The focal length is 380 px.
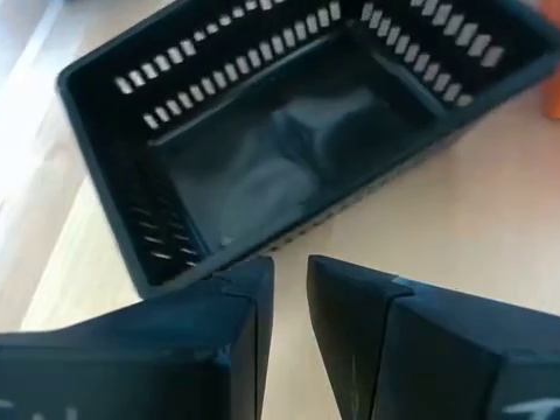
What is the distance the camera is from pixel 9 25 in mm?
283

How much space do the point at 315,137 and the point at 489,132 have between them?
83 mm

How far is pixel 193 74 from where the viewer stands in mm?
191

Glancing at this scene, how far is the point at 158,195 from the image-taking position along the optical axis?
0.602ft

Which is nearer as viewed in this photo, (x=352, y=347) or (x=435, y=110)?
(x=352, y=347)

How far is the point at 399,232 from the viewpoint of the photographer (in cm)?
17.2

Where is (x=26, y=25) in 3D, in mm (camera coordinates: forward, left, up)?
(280, 198, 144)

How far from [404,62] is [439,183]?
6.7 cm

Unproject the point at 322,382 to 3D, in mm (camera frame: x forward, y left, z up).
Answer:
(149, -17, -68)

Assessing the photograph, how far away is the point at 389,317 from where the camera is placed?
0.201ft

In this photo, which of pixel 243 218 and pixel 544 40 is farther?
pixel 243 218

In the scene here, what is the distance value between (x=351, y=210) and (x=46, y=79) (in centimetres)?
22.6

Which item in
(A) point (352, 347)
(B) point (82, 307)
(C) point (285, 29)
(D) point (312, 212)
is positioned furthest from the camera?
(C) point (285, 29)

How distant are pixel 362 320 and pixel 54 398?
50mm

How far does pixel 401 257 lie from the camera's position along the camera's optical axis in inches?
6.56

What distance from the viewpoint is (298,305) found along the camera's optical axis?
16.3cm

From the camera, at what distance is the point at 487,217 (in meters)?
0.170

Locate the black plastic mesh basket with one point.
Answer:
[298, 128]
